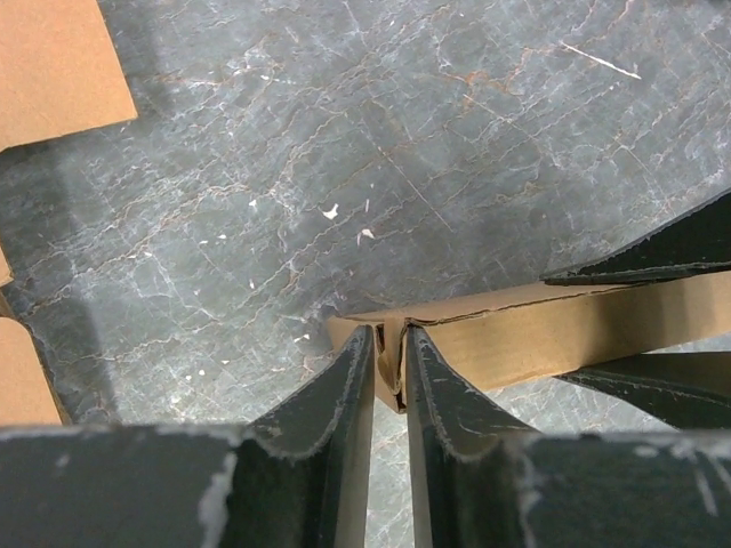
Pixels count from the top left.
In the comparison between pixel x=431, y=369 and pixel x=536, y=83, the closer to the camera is pixel x=431, y=369.
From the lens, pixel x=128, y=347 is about 0.275 m away.
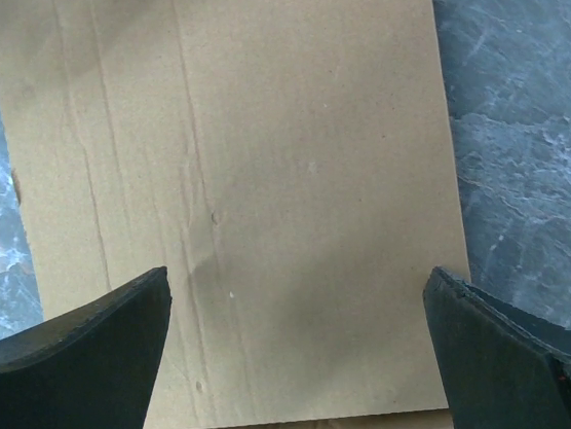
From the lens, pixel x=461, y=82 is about 0.172 m away.
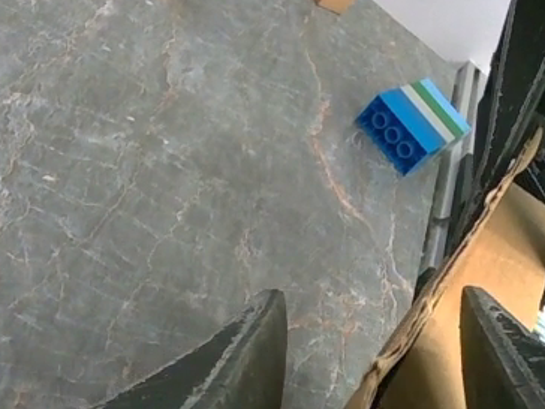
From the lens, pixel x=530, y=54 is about 0.205 m away.
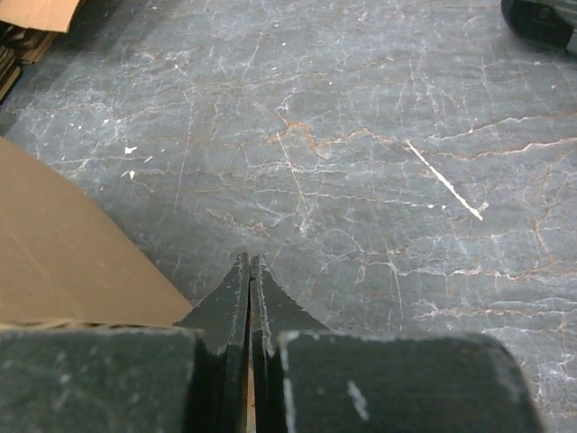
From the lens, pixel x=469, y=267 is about 0.221 m away.
